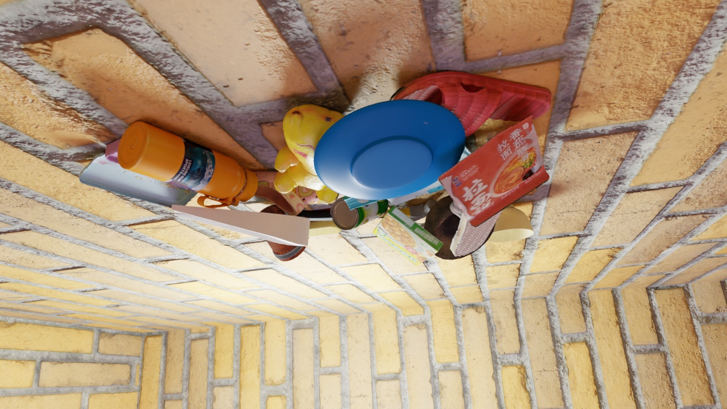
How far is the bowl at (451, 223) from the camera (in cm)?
117.0
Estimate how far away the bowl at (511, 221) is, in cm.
126.2
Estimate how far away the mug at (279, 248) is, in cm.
117.1
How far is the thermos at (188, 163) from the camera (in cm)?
86.2
